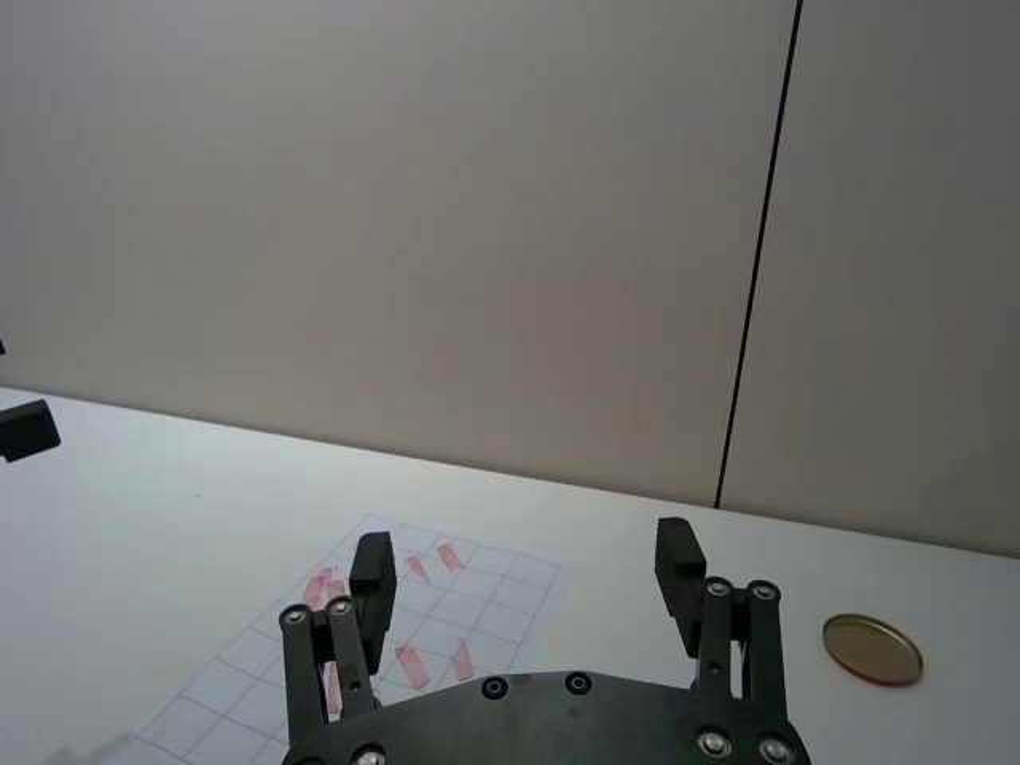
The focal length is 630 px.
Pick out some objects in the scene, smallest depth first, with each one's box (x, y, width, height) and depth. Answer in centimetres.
- gold metal lid: [822, 614, 101, 73], 46.2 cm
- white grid paper: [112, 515, 451, 250], 50.7 cm

